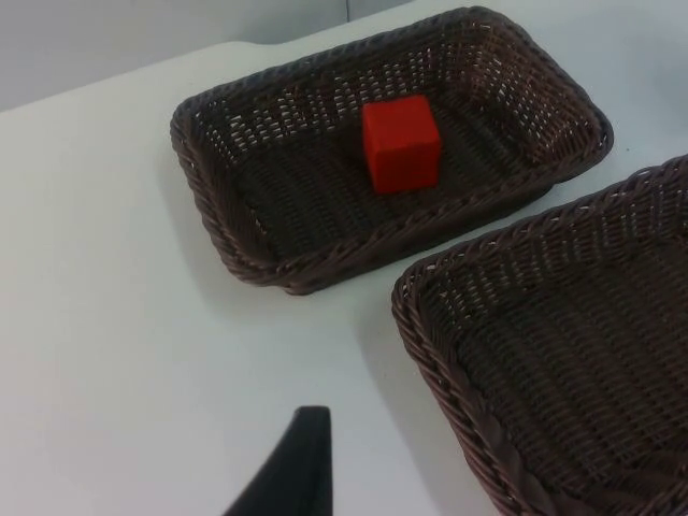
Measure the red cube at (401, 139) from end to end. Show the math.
True span ≈ 6.7 cm
Opposite edges: (394, 100), (410, 189)
Apparent span = sqrt((410 - 394)^2 + (189 - 100)^2) = 90 px
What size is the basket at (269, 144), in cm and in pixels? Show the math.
True span ≈ 29.4 cm
Opposite edges: (201, 212), (567, 75)
Apparent span = sqrt((567 - 201)^2 + (212 - 75)^2) = 391 px
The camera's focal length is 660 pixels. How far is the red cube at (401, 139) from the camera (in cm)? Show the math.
Depth = focal length * true span / apparent span = 660 * 6.7 / 90 = 49.1 cm
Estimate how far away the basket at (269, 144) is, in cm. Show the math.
Depth = focal length * true span / apparent span = 660 * 29.4 / 391 = 49.6 cm
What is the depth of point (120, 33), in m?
0.609
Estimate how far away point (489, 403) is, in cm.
41.8
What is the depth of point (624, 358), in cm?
43.4
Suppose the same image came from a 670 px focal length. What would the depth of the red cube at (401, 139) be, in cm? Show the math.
Depth = focal length * true span / apparent span = 670 * 6.7 / 90 = 49.9 cm
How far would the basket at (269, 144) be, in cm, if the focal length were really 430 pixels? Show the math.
Depth = focal length * true span / apparent span = 430 * 29.4 / 391 = 32.3 cm
